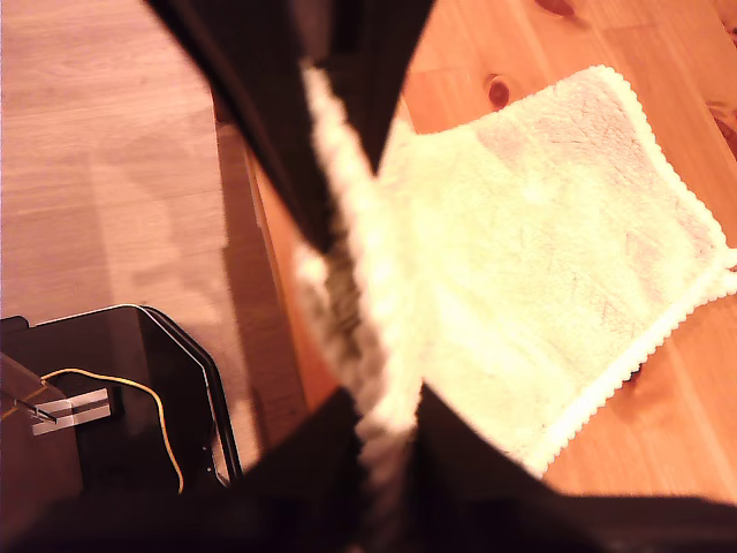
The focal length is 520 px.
Please report the distance between the lens and the tea towel at column 541, row 265. Measure in millimeters.
I'd say 256 mm.
What's farther from the viewpoint: the point at column 342, row 413 or the point at column 637, row 409?
My answer is the point at column 637, row 409.
Camera-to-point at column 465, row 189 range (millimeters)?
Estimated at 263 mm.
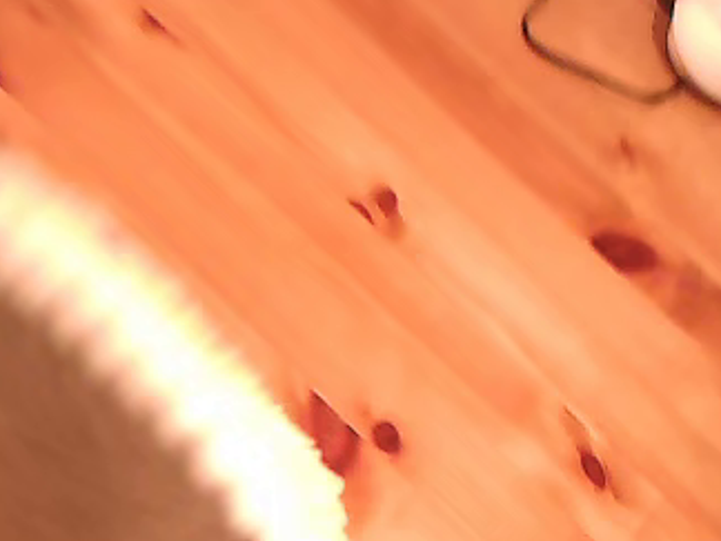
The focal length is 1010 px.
Please report the distance between the lens and the point at column 650, row 136. Measure in millimeters.
I'd say 634 mm.
Camera-to-point at column 248, row 368 range (millimeters)?
Estimated at 442 mm.
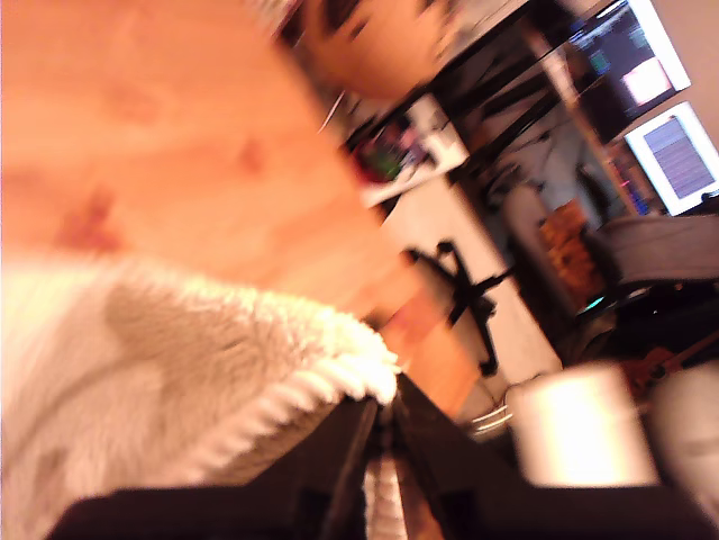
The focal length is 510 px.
Please report the distance between the lens and the point at column 467, row 248. Measure in millimeters.
I'd say 2995 mm.
Camera-to-point at column 326, row 282 range (millimeters)?
Estimated at 507 mm.
